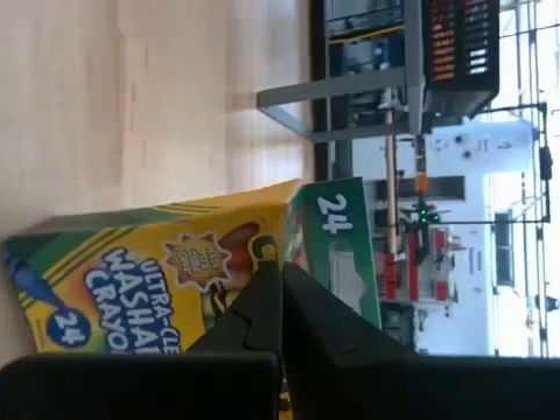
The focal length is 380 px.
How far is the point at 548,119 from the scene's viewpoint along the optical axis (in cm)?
289.7

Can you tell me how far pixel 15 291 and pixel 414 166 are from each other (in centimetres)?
321.2

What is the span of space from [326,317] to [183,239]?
51 mm

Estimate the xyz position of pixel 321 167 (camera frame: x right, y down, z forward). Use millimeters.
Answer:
(55, -58, 526)

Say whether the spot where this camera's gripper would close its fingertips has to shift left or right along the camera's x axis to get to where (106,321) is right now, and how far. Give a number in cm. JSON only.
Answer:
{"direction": "left", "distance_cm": 5.5}

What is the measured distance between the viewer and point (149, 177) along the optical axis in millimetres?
184

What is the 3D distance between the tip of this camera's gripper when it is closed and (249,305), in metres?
0.034

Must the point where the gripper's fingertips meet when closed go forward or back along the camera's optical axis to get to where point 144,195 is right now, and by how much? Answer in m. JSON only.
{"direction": "forward", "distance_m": 0.070}

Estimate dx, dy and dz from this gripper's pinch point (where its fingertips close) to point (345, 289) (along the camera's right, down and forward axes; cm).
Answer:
(2.3, 1.1, 3.4)

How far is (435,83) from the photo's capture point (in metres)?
0.339

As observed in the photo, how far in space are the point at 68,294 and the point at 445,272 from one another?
3265mm

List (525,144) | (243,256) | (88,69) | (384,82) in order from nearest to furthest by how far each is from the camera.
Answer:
1. (243,256)
2. (88,69)
3. (384,82)
4. (525,144)

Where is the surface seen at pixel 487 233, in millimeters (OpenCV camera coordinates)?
(1553, 181, 2979)

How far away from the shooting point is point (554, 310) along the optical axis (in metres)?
2.944

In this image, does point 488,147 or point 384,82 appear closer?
point 384,82

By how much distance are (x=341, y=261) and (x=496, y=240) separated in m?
3.270

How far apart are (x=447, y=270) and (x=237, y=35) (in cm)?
312.4

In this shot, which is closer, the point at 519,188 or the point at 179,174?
the point at 179,174

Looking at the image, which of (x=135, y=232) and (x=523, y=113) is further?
(x=523, y=113)

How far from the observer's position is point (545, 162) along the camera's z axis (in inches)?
113.11

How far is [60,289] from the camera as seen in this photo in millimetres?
113

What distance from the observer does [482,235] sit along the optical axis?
2.986 metres

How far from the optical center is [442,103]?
0.366m

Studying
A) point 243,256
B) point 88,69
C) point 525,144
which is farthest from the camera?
point 525,144

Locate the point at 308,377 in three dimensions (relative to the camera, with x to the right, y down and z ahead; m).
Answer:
(0.005, 0.032, 0.073)

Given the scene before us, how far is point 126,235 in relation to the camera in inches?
4.26

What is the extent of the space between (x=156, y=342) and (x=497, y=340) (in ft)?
11.406
